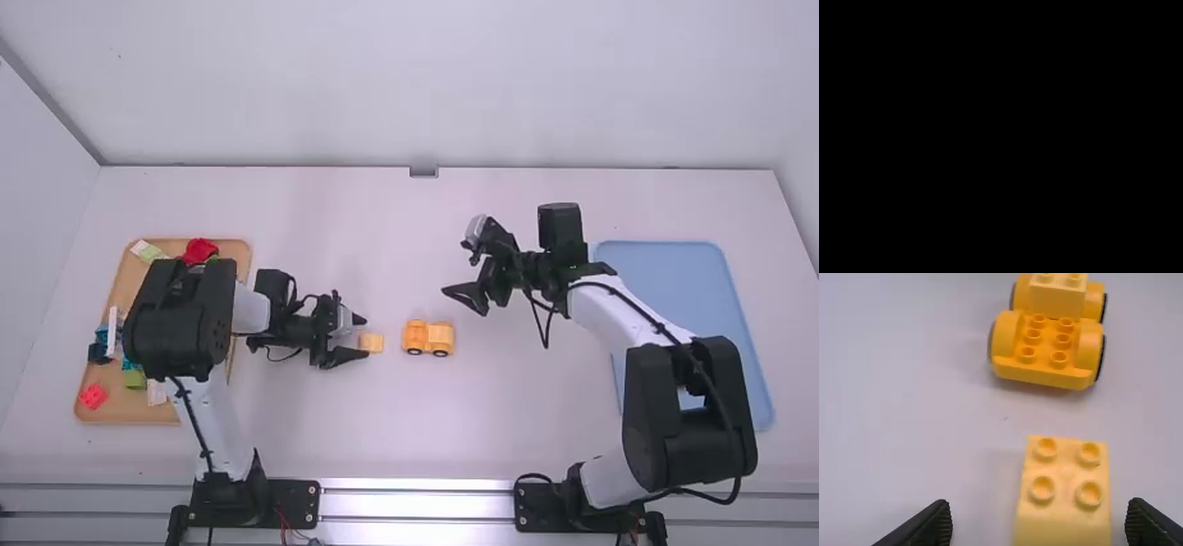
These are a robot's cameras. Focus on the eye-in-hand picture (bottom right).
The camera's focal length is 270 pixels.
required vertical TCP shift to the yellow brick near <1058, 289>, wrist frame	7.1 cm up
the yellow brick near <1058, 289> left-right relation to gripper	Right
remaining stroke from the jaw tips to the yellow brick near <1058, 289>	9.6 cm
